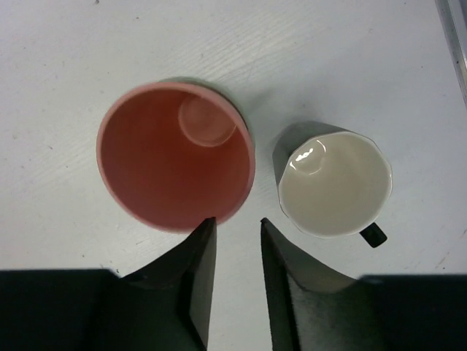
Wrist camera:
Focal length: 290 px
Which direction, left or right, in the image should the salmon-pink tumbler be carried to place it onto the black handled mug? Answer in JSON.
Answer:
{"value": "right"}
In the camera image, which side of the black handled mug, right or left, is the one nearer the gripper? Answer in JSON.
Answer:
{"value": "left"}
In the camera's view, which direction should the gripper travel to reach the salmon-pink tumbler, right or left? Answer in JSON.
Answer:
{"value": "left"}
